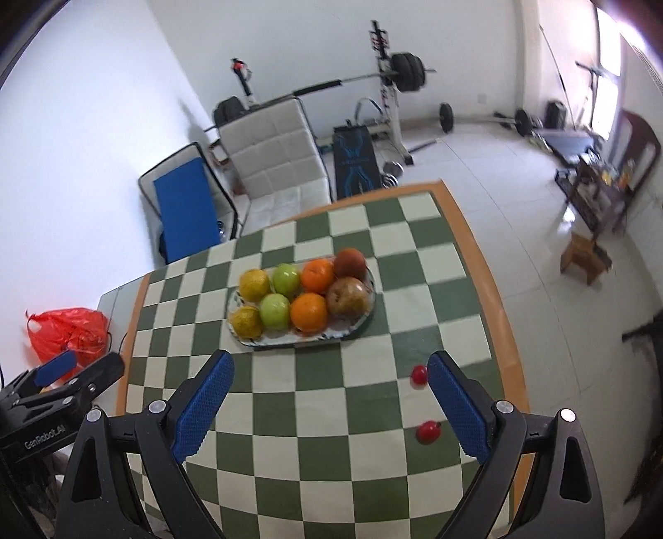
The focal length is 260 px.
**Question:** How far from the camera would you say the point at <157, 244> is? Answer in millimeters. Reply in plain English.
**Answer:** Maybe 1113 mm.

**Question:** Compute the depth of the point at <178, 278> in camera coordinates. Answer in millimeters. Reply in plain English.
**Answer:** Maybe 601 mm.

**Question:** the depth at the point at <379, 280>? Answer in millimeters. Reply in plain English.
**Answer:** Roughly 450 mm from the viewpoint.

